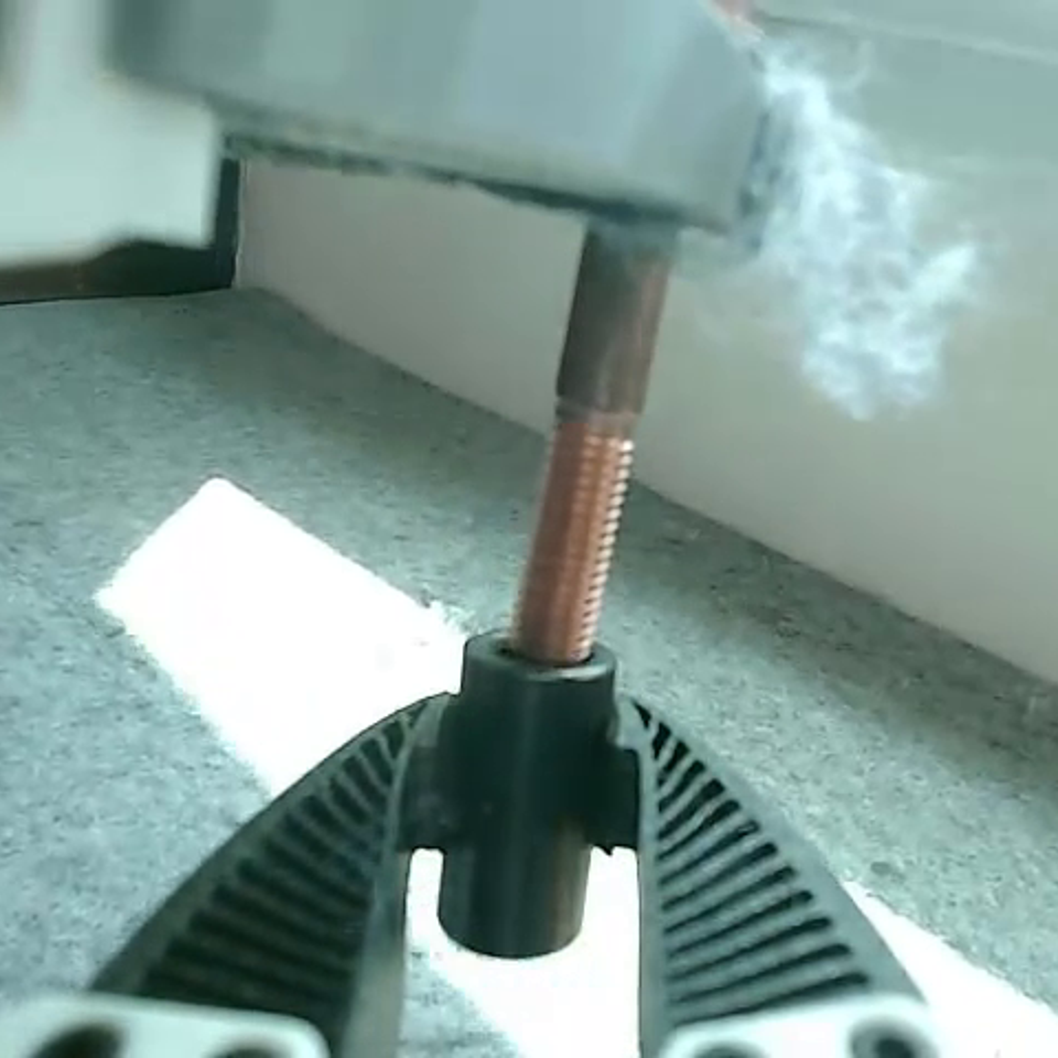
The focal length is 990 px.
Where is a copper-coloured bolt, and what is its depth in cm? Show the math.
Location: (620, 296)
Edge pixels: (548, 662), (628, 246)
Size in the image = √((628 − 548)² + (662 − 246)²) = 424 px
Actual size ≈ 4.5 cm
Distance = focal length × actual size ÷ size in the image = 990 × 4.5 ÷ 424 = 10.5 cm
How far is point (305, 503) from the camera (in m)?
0.47
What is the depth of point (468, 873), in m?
0.11
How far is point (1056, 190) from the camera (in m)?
0.40
